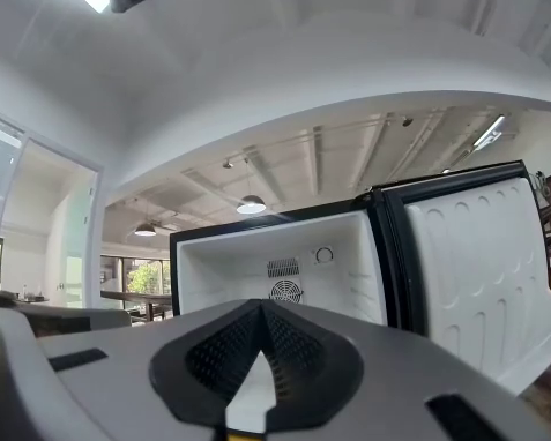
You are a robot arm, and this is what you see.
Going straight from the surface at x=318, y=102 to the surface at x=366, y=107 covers 36.9 cm.
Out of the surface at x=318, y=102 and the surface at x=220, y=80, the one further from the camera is the surface at x=220, y=80.
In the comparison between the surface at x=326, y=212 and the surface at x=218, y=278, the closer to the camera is the surface at x=326, y=212.
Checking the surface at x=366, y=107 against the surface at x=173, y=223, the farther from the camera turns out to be the surface at x=173, y=223.
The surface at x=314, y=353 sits 6.5 cm from the camera.
